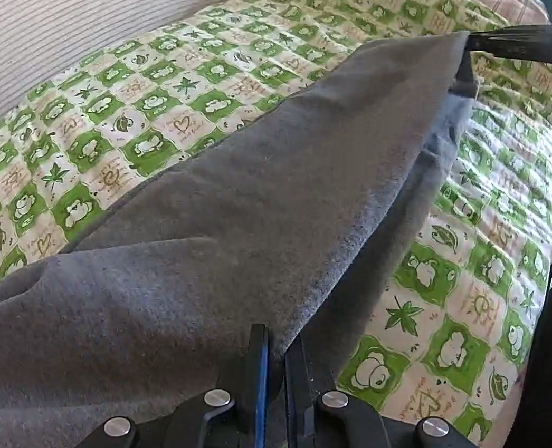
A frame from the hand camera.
(1) What is the depth value of the green-and-white checked quilt at x=153, y=106? Answer in a sentence.
Solution: Its depth is about 28.6 cm.
(2) What's the range from the camera to the grey pants at x=153, y=285? Answer in a sentence.
Solution: The grey pants at x=153, y=285 sit about 15.7 cm away.
(3) Estimate the distance from the camera to the point at x=83, y=357. Tell me briefly.
Solution: 13.7 cm from the camera.
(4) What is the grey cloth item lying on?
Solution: A green-and-white patterned fabric
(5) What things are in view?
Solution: Grey cloth item, patterned bedspread, striped white surface, black grippers
(6) depth of the point at x=489, y=343
Tell me briefly.
Solution: About 17.7 cm from the camera.
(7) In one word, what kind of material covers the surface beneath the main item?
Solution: Fabric
